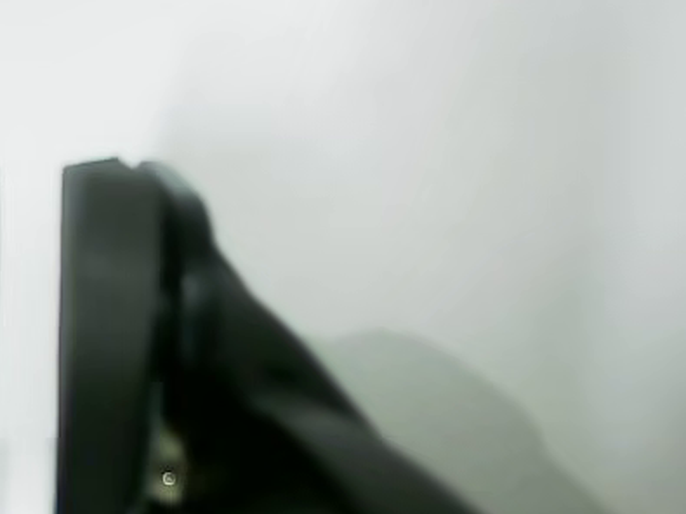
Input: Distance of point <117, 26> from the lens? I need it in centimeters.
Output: Approx. 19.8 cm.
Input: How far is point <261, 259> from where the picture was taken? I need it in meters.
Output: Approx. 0.189 m.
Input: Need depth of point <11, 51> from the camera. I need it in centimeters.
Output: Approx. 19.6 cm.
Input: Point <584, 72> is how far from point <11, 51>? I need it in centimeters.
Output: Approx. 11.4 cm.
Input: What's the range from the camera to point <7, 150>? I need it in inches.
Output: Approx. 7.5 in.
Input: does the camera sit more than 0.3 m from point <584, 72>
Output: No.
